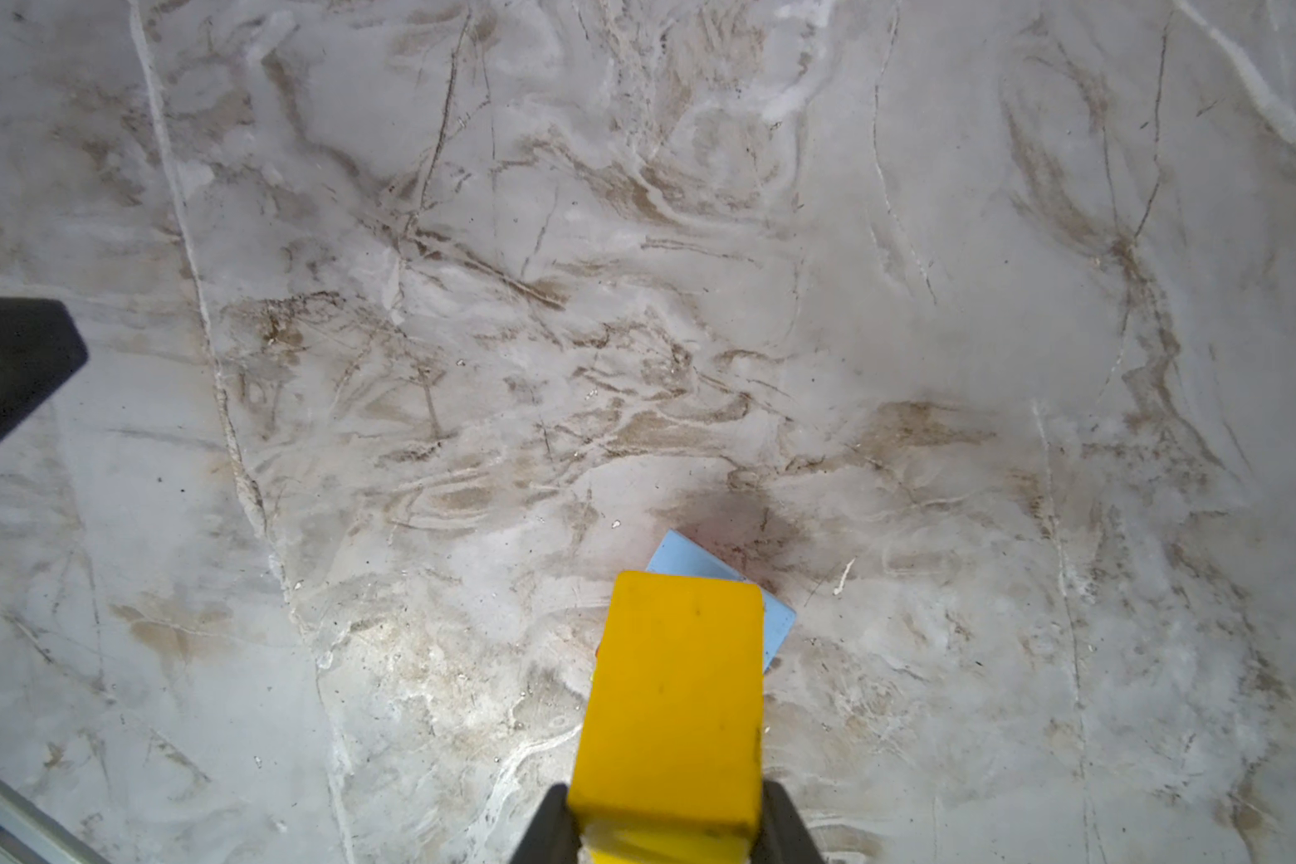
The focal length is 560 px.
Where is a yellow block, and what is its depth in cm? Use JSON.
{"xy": [663, 797], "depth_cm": 8.7}
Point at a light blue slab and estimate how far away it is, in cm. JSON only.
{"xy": [691, 554], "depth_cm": 22.1}
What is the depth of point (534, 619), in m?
0.267
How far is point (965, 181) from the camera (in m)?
0.264
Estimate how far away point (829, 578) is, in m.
0.265
